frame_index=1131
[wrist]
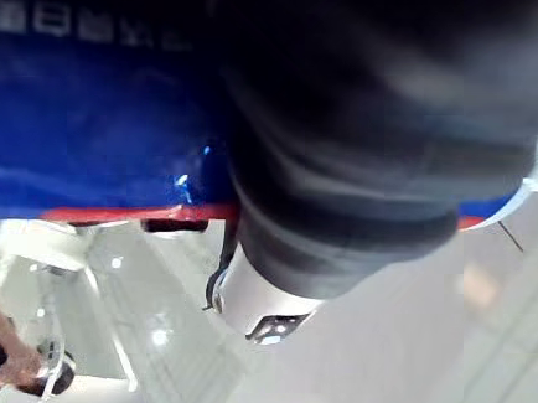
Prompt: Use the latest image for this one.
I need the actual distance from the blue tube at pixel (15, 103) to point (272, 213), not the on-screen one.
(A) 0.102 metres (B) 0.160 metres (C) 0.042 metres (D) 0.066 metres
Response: C

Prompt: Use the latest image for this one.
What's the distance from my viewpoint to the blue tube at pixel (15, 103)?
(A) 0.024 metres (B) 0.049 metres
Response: B

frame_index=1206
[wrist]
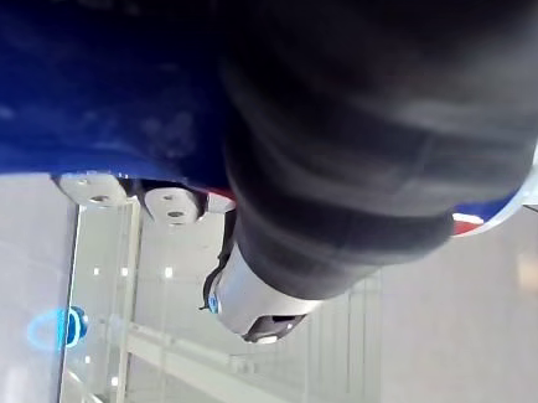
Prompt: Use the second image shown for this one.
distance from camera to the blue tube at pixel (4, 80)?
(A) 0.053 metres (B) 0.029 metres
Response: A

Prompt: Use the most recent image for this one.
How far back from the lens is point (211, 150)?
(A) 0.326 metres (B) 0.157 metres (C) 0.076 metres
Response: C

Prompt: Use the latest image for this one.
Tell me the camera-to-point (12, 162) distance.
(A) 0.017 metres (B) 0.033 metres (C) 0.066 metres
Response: C

